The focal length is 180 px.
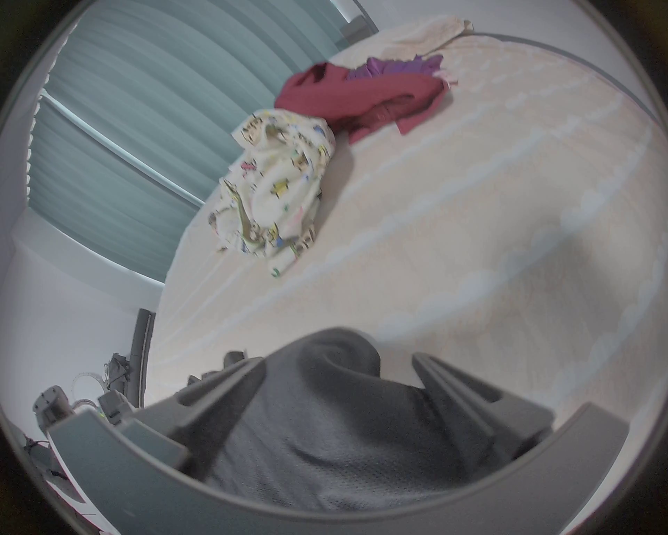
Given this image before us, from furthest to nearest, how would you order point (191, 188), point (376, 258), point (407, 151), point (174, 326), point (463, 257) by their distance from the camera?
point (191, 188)
point (174, 326)
point (407, 151)
point (376, 258)
point (463, 257)

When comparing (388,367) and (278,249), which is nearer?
(388,367)

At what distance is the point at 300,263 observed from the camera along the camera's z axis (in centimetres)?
19.1

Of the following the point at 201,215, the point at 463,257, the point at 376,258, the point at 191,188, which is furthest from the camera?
the point at 191,188

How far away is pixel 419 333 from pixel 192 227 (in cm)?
138.9

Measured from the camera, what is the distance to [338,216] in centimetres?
18.7

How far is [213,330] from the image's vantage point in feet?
0.844

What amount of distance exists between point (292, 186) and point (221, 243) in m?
0.257

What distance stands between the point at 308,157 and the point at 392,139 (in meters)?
0.114

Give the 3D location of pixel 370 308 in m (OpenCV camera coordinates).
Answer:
(0.027, 0.029, 0.127)

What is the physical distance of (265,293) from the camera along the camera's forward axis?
0.206m

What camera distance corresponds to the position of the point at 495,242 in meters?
0.091

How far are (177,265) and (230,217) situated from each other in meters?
0.861

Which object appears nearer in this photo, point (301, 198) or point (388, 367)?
point (388, 367)

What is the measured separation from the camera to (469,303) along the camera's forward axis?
0.297 feet

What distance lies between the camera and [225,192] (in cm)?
30.4

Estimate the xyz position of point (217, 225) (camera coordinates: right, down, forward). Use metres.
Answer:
(-0.221, -0.082, 0.305)

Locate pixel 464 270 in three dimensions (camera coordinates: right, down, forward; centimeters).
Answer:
(8.3, 0.1, 9.9)

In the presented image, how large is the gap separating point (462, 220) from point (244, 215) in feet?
0.777

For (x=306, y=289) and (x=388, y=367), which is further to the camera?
(x=306, y=289)

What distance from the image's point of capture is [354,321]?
130 millimetres

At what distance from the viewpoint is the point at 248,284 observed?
0.237 metres

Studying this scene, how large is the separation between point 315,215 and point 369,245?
3.61 inches
